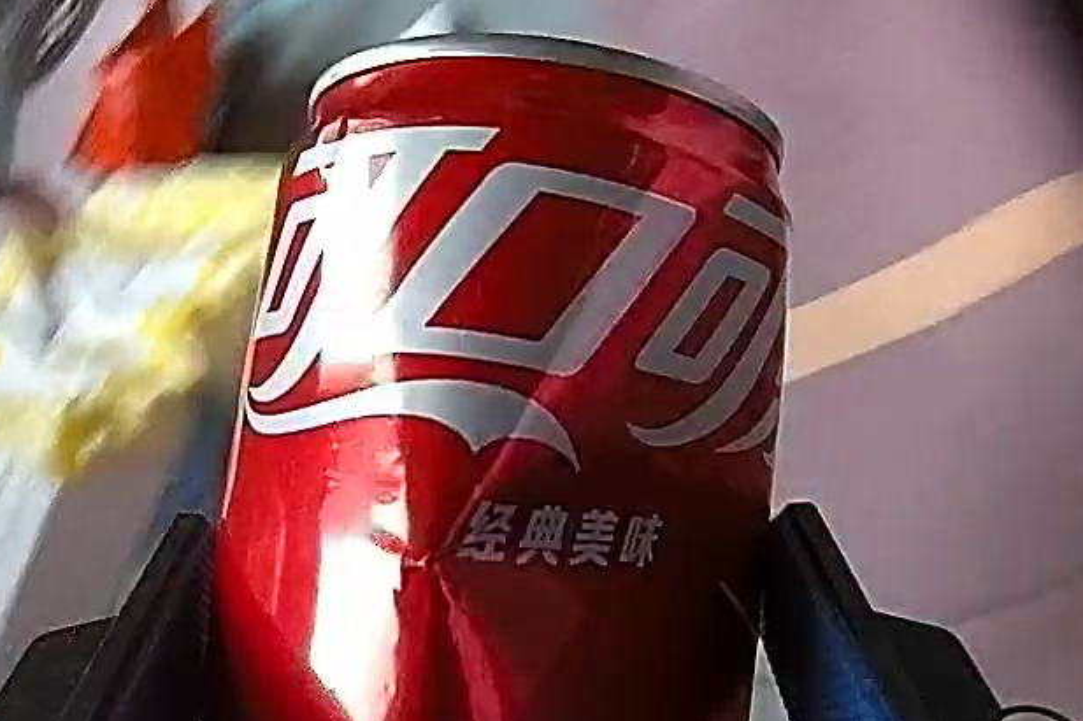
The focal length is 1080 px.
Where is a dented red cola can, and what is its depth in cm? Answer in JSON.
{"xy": [516, 344], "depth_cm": 9.4}
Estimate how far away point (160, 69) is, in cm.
31.9
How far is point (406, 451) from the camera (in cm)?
9.3
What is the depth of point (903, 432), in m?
0.20
